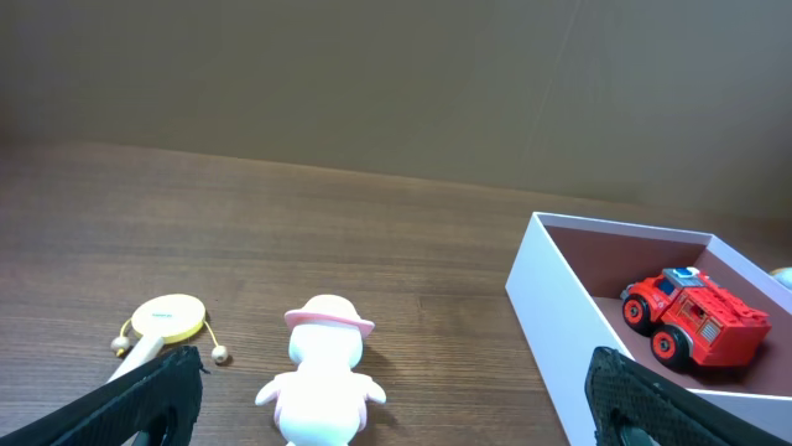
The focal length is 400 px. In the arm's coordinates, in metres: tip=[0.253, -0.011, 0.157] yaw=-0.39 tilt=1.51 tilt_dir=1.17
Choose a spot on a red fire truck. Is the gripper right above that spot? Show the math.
Red fire truck: at (708, 328)
Where the gripper would land: below the image
Error right in the image ≈ 0.273 m
Error up in the image ≈ 0.170 m
Image right, in the arm's axes = (cos(yaw), sin(yaw)) = (cos(-0.39), sin(-0.39)) = (0.925, -0.380)
Image up, in the arm's axes = (-sin(yaw), cos(yaw)) = (0.380, 0.925)
Move = error right × image right + error up × image up = 0.273 × (0.925, -0.380) + 0.170 × (0.380, 0.925) = (0.317, 0.054) m
Target = tip + move = (0.253, -0.011) + (0.317, 0.054) = (0.570, 0.043) m
Length of the move = √(0.317² + 0.054²) = 0.322 m
Lined up (within 0.02 m)? 0.322 ≥ 0.02, so no
